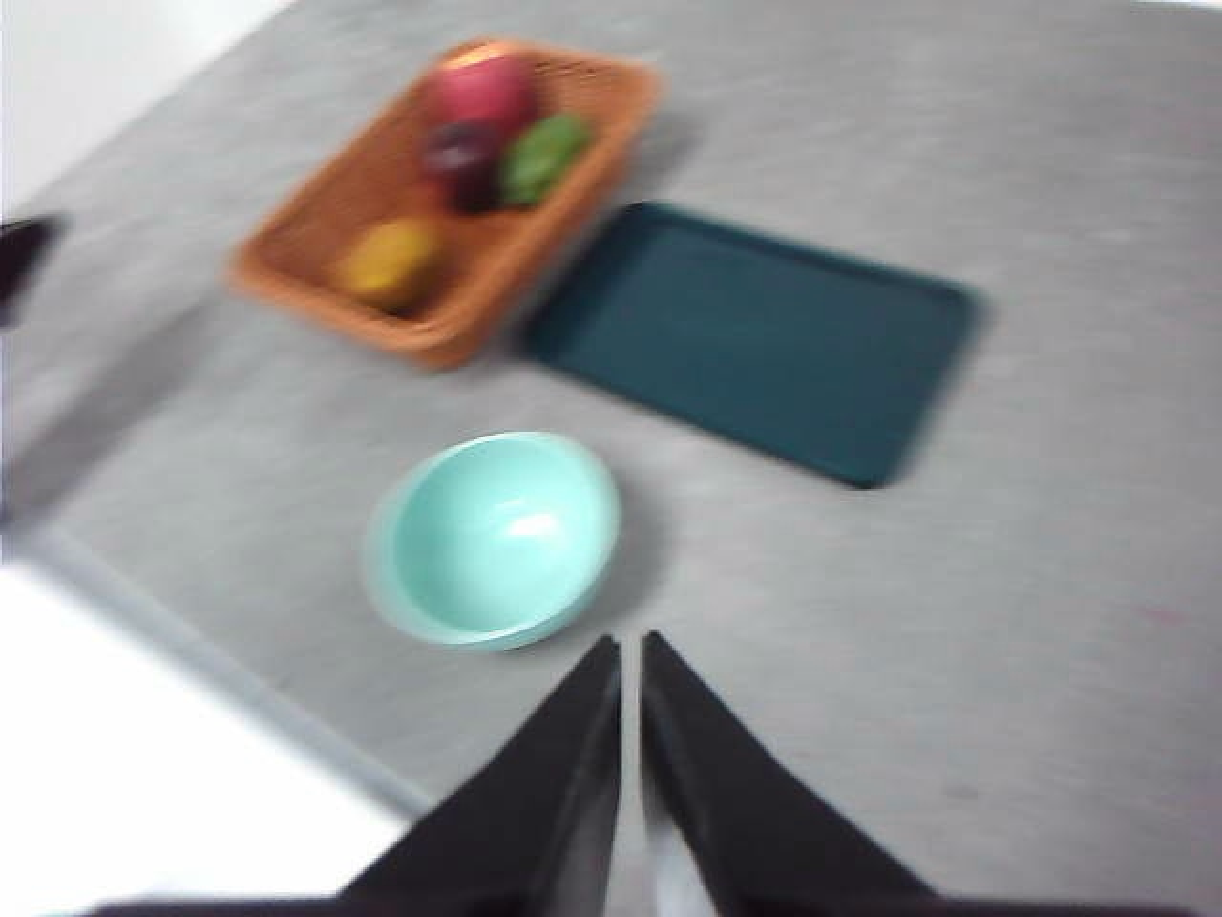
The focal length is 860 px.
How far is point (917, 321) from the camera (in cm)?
54.3
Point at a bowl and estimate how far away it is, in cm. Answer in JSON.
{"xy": [489, 545], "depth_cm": 48.4}
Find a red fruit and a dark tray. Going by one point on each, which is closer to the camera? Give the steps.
Red fruit: at (485, 85), depth ≈ 63.5 cm
Dark tray: at (808, 354), depth ≈ 54.0 cm
Compare the depths: 54.0 < 63.5
Closer: dark tray
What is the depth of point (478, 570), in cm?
47.4
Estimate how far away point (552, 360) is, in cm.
56.7
